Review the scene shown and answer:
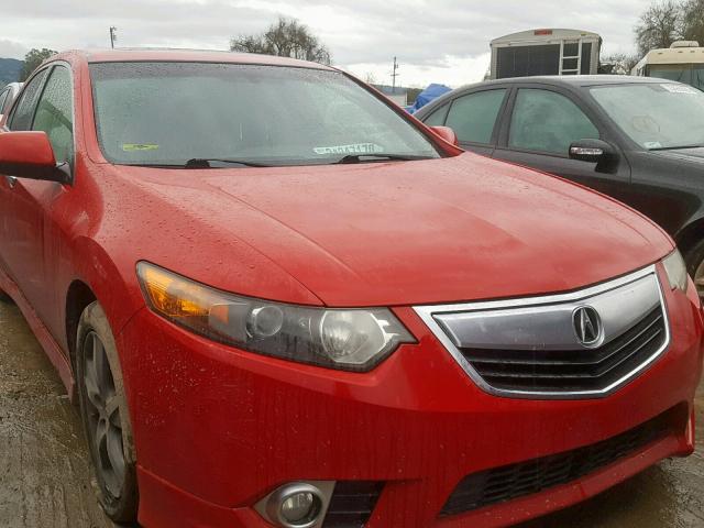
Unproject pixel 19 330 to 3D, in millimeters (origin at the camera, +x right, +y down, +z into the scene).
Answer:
(-1845, 369, 4145)

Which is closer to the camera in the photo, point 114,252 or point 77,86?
point 114,252

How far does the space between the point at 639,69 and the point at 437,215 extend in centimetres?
1661

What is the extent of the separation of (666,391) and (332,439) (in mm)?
954

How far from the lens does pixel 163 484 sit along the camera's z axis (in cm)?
184

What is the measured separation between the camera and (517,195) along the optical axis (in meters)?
2.48

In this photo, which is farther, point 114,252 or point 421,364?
point 114,252

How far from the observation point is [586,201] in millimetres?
2520

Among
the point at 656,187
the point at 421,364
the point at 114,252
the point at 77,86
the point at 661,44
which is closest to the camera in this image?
the point at 421,364

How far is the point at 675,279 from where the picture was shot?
88.1 inches

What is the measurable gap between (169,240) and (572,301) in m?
1.03

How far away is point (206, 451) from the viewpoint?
5.60ft

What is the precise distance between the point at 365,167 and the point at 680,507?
5.08 feet

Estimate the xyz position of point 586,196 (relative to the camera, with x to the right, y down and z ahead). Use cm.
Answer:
(82, -24, 262)

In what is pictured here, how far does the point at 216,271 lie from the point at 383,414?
0.53 meters

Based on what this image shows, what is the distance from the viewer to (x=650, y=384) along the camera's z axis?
6.36ft

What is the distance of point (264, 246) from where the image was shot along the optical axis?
6.07 feet

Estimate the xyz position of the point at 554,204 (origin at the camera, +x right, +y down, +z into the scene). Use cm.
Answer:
(65, -19, 241)

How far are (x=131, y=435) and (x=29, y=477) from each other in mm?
895

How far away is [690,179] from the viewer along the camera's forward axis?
4.12 metres

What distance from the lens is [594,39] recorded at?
582 inches

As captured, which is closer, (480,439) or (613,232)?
(480,439)

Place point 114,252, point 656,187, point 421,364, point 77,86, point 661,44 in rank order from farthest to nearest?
point 661,44 > point 656,187 > point 77,86 > point 114,252 > point 421,364
